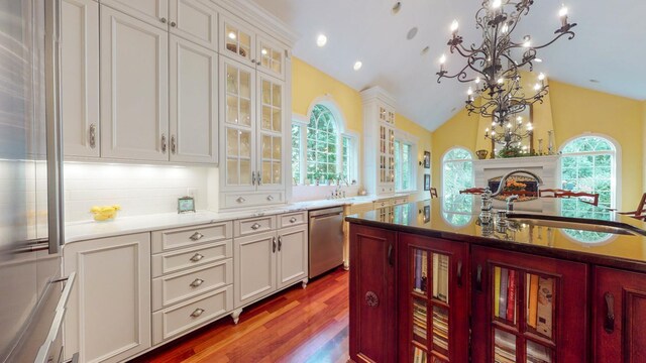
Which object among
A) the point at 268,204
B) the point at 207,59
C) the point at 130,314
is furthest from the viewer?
the point at 268,204

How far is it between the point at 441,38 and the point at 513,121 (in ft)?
12.8

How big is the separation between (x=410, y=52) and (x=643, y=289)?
180 inches

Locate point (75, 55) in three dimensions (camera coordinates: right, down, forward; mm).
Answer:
(-1532, -777, 1485)

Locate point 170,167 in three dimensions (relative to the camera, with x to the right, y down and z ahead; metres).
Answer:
(-1.41, -0.13, 2.21)

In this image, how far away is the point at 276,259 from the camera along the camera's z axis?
2404 mm

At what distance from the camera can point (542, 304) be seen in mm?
865

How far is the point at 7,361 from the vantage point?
44 centimetres

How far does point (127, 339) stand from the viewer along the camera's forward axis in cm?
154

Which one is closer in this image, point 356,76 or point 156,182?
point 156,182

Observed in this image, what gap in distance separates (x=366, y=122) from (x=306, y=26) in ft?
7.17

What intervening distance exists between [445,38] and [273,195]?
4.51 metres

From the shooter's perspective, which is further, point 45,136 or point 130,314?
point 130,314

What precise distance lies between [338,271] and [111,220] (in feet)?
8.13

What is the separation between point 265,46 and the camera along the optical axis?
2.58m

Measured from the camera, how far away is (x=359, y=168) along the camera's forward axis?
462cm

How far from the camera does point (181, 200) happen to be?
2.20 metres

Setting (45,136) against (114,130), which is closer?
(45,136)

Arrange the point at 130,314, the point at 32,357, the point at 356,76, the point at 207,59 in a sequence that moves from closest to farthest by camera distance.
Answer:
the point at 32,357, the point at 130,314, the point at 207,59, the point at 356,76

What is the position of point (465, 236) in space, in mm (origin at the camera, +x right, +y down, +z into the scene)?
(609, 235, 1024)

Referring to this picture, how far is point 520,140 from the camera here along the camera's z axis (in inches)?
254

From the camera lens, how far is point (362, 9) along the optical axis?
3.10 metres

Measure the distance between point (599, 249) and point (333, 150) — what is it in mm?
3545
